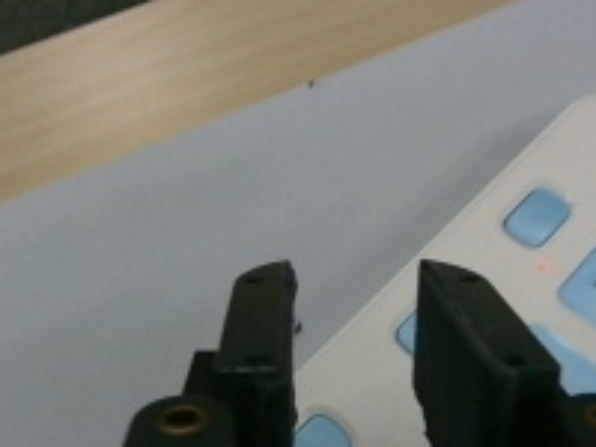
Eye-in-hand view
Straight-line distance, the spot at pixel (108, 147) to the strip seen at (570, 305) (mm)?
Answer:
181 mm
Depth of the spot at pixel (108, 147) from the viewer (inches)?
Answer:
10.1 in
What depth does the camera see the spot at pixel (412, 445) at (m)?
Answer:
0.136 m
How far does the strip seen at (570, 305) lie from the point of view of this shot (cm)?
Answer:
15.1 cm
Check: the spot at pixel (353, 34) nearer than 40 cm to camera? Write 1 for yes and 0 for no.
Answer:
1
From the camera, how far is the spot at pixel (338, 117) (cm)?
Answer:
22.8 cm
